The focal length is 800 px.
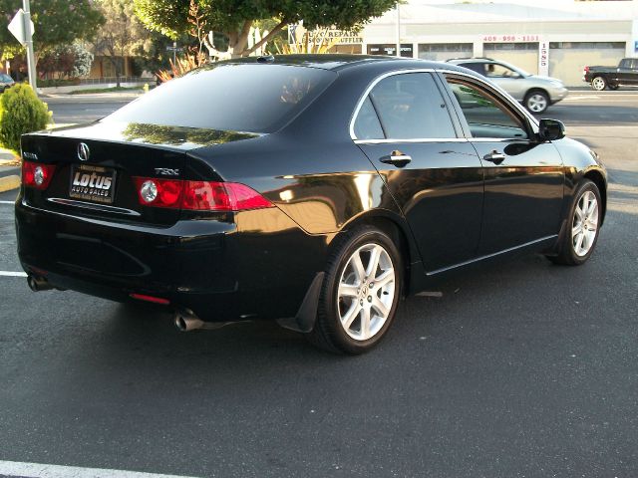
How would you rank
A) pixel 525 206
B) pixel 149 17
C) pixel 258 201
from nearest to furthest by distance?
pixel 258 201 → pixel 525 206 → pixel 149 17

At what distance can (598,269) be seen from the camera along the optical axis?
6680mm

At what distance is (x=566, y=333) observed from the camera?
5.11 m

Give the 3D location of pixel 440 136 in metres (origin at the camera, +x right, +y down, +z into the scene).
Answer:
(0.78, -0.66, 5.18)

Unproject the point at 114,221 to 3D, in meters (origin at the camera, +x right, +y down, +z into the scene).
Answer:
(-1.05, -0.09, 4.12)

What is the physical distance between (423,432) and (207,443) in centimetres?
99

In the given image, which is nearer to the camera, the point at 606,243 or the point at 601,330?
the point at 601,330

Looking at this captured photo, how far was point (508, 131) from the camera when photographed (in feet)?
19.6

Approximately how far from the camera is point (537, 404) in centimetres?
402

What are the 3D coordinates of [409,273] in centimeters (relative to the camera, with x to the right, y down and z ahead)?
(56, 21, 502)

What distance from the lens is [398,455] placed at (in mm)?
3498

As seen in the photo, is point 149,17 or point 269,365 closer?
point 269,365

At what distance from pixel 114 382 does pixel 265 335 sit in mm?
1098

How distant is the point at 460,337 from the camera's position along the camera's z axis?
5039 millimetres

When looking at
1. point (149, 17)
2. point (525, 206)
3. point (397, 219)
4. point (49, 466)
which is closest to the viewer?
point (49, 466)

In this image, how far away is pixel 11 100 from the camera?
12805 millimetres

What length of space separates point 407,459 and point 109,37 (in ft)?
221

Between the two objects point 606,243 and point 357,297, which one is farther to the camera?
point 606,243

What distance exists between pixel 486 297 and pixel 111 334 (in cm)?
268

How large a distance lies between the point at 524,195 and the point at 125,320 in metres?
2.94

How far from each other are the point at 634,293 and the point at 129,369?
3707 millimetres

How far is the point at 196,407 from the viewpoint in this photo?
13.1 ft

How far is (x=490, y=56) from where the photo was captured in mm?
52250
